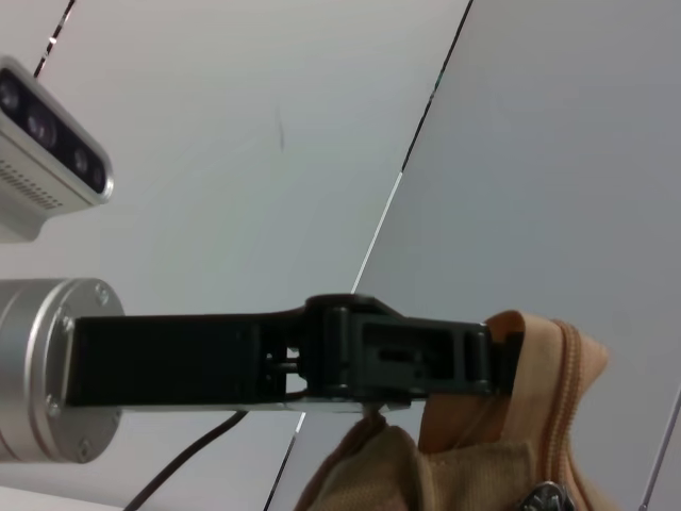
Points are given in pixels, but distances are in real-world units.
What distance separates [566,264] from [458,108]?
0.868ft

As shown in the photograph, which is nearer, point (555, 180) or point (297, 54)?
point (555, 180)

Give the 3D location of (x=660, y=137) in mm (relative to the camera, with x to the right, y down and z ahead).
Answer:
(263, -101, 548)

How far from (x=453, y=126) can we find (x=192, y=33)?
30.4cm

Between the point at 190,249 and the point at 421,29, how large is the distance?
382 mm

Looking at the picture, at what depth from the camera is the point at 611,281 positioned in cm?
53.4

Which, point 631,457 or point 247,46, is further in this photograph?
point 247,46

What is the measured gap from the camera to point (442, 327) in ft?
0.576

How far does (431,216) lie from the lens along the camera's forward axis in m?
0.721

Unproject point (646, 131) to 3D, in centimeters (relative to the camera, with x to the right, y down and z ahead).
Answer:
(25.7, -10.8, 56.0)

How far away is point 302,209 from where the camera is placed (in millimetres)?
724

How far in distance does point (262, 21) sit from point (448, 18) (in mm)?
246

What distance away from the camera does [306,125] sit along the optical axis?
0.715m

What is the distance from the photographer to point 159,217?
0.651m

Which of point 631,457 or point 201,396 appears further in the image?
point 631,457

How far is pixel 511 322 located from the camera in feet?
0.633

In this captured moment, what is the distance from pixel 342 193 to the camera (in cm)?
74.6
